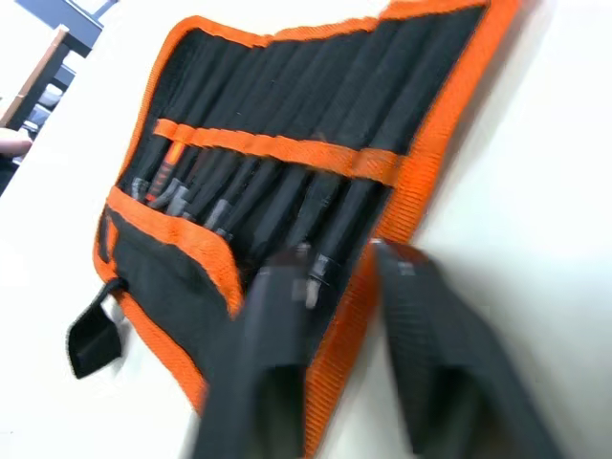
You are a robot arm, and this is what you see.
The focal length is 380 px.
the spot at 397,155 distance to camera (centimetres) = 11
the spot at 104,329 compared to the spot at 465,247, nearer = spot at 465,247
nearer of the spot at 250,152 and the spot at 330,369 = spot at 330,369
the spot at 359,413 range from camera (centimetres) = 9
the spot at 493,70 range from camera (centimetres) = 10
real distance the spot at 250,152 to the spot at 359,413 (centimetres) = 10
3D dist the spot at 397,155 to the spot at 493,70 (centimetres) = 4
